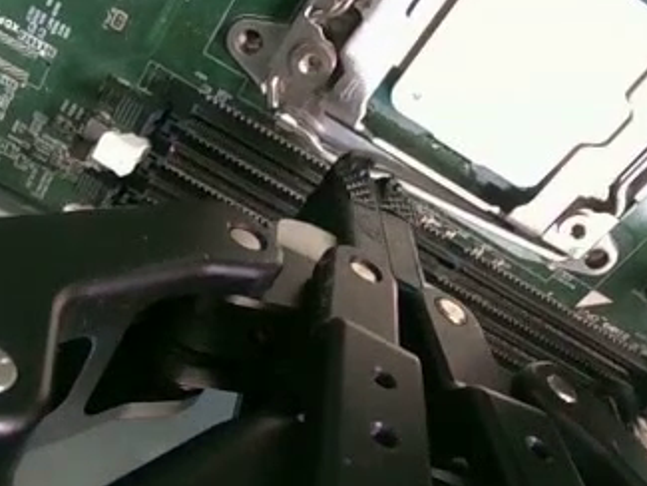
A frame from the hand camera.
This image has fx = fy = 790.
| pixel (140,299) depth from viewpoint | 9 cm |
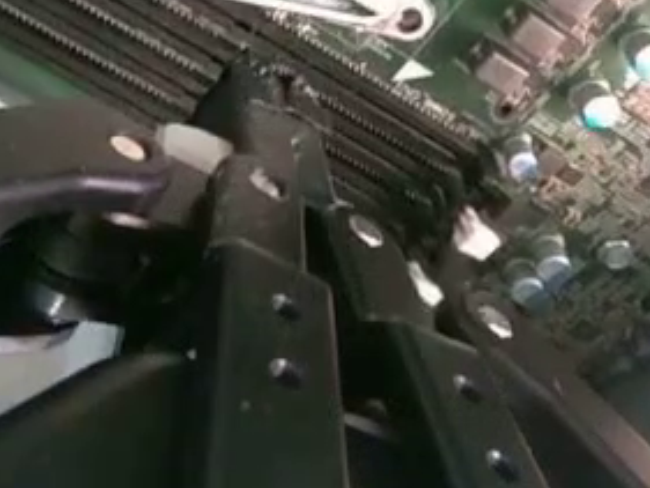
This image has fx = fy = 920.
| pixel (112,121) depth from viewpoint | 11 cm |
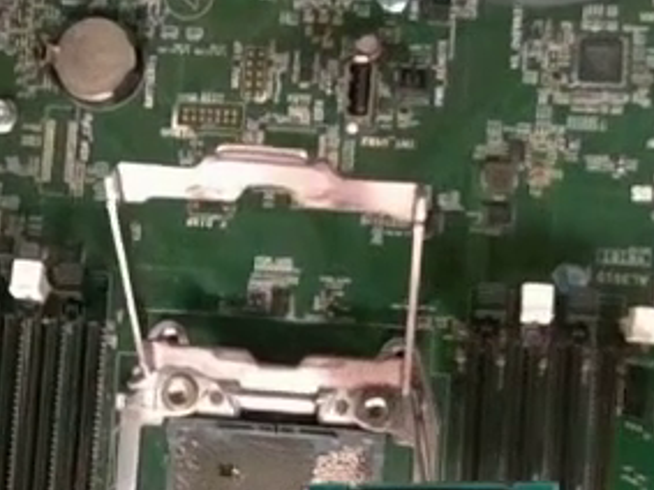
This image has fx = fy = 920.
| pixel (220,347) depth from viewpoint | 22 cm |
